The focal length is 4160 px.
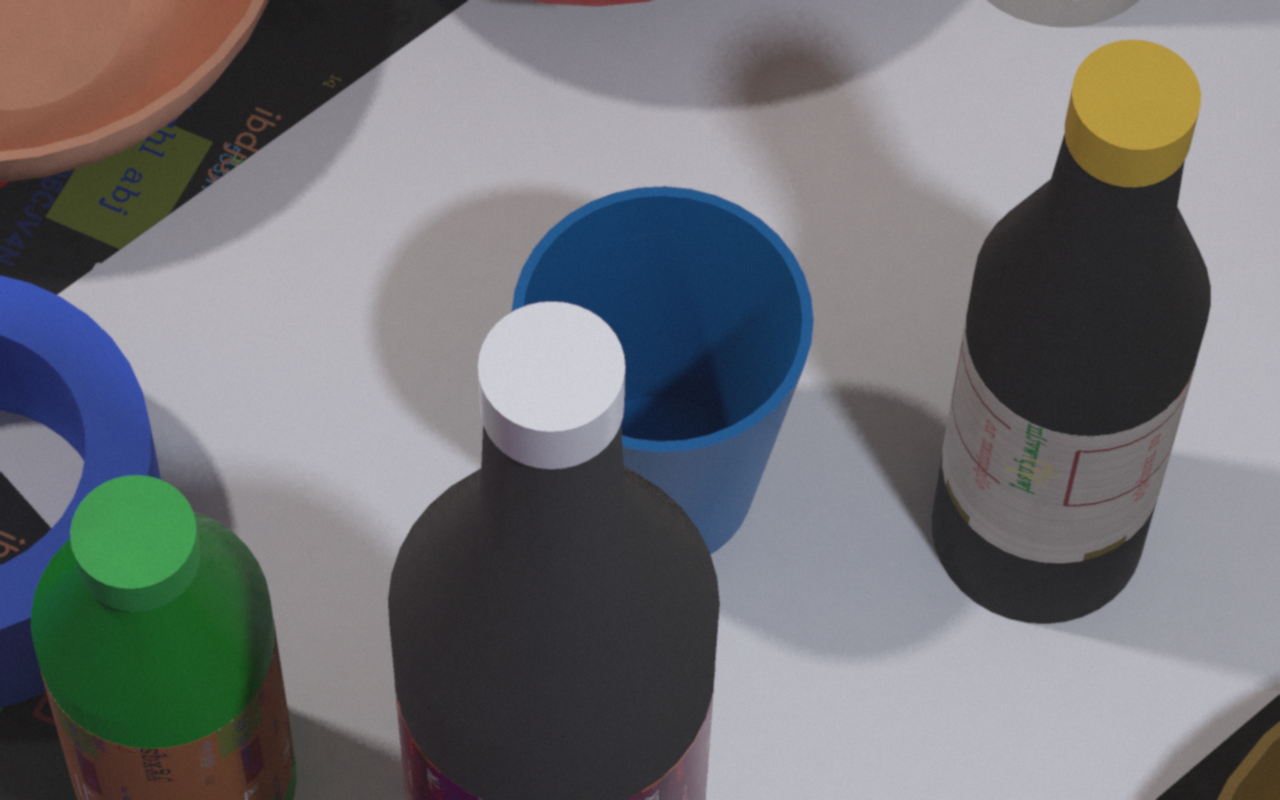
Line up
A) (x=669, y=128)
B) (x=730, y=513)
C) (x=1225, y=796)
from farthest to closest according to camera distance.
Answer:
(x=669, y=128), (x=730, y=513), (x=1225, y=796)

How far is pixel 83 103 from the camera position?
1.222 m

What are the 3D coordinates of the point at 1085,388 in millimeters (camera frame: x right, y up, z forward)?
(110, 3, 1031)

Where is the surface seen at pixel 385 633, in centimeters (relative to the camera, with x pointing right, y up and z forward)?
(-7.0, -6.5, 115.0)

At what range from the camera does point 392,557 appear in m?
1.161

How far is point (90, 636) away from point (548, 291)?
0.171 m

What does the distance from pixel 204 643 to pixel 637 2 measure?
276 millimetres

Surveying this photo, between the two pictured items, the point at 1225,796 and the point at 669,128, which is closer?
the point at 1225,796

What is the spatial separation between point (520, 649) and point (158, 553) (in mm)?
117

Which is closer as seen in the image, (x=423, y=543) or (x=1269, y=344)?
(x=423, y=543)

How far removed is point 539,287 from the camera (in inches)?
43.40

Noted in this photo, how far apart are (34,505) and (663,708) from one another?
11.49 inches

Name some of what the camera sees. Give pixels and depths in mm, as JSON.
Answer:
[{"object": "bottle", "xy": [162, 654], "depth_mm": 1009}]

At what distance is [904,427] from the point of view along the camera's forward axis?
1182 millimetres

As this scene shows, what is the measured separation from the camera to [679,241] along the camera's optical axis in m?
1.120

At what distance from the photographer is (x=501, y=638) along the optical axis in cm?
91.4

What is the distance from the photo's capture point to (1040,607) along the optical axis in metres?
1.145

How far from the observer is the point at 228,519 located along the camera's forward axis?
45.90 inches
